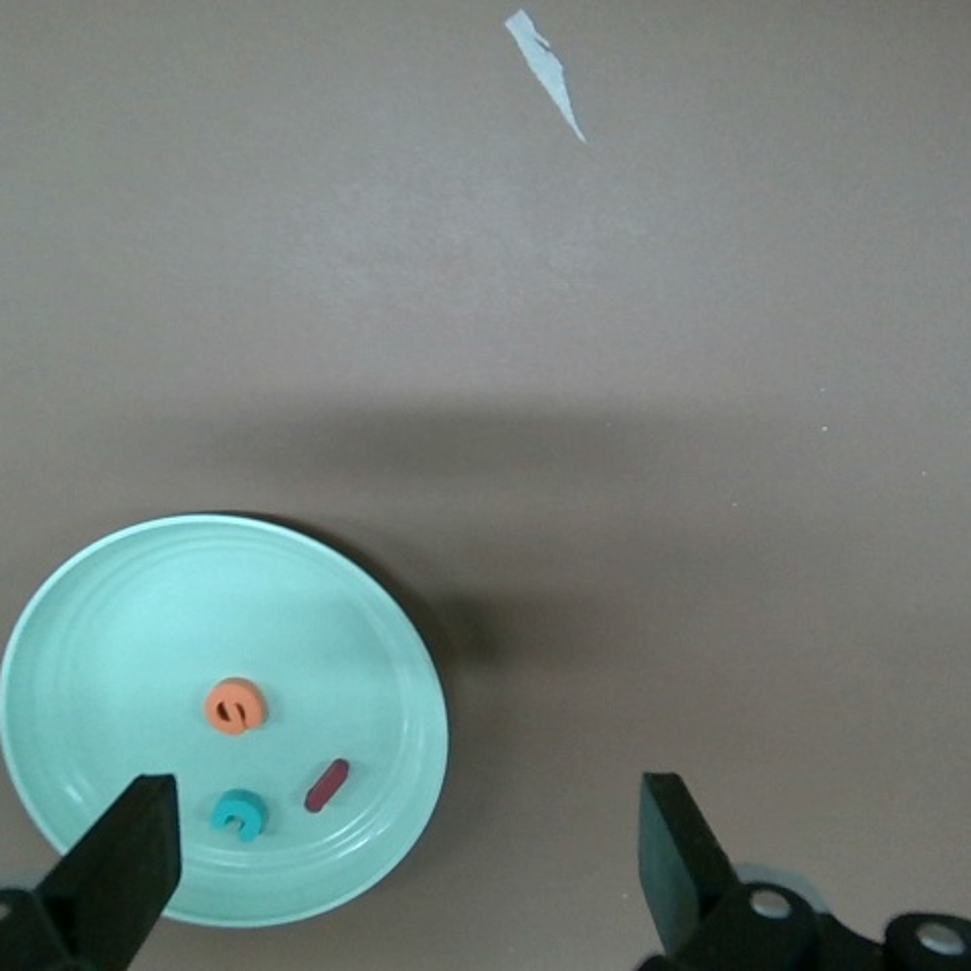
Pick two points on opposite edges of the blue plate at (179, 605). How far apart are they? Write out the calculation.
Physical size: about 19.5 cm
Opposite edges: (31, 602), (419, 832)
Apparent size = sqrt((419 - 31)^2 + (832 - 602)^2) = 451 px
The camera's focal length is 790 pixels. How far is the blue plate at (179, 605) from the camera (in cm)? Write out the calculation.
Distance = focal length * physical size / apparent size = 790 * 19.5 / 451 = 34.2 cm
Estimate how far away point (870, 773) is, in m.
0.37
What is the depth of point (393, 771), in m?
0.36
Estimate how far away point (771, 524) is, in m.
0.34
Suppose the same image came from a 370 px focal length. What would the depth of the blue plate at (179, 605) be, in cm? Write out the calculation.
Distance = focal length * physical size / apparent size = 370 * 19.5 / 451 = 16.0 cm
